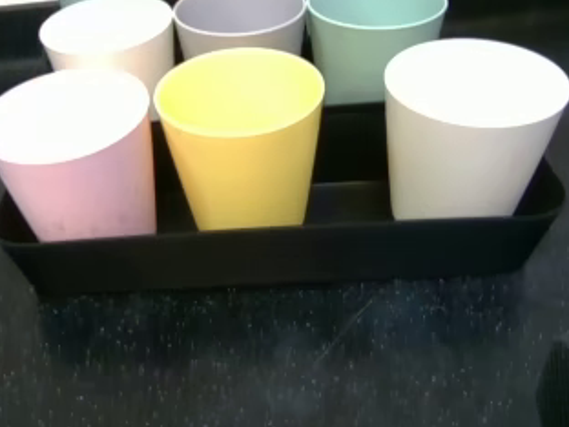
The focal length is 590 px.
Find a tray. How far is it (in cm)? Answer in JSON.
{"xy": [352, 245], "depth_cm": 26.7}
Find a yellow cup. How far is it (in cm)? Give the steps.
Pixel: (237, 97)
Edge pixels: (239, 48), (239, 227)
Span in pixels = 227 - 48 = 179 px
Actual span ≈ 8.7 cm
Depth = focal length · actual span / span in pixels = 590 · 8.7 / 179 = 28.7 cm
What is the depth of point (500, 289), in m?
0.28
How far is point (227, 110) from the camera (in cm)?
29.4
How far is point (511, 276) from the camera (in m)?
0.28
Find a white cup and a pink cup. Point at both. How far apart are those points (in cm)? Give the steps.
White cup: pixel (478, 93), depth ≈ 27.4 cm
Pink cup: pixel (64, 130), depth ≈ 27.8 cm
Difference in the image plane ≈ 19.4 cm
Depth difference = 27.8 - 27.4 = 0.4 cm
Straight-line distance = √(difference in the image plane² + depth difference²) = √(19.4² + 0.4²) = 19.4 cm
